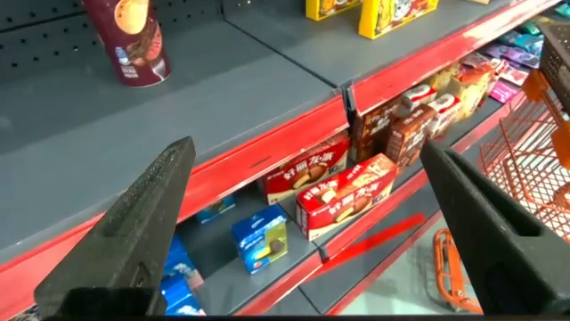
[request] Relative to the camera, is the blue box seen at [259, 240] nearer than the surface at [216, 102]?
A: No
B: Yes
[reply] A
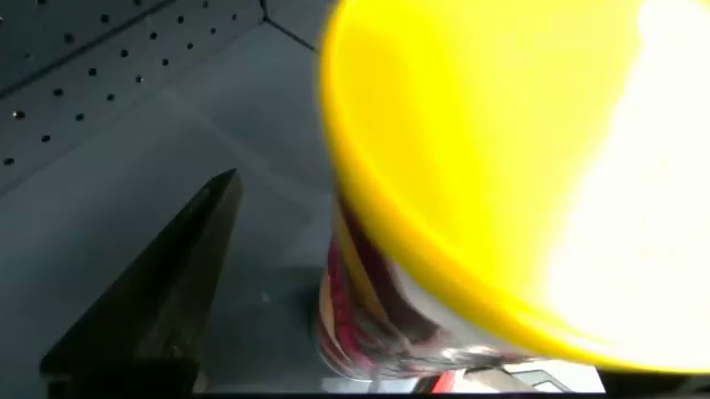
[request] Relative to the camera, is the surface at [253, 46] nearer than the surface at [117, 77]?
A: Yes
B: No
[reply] B
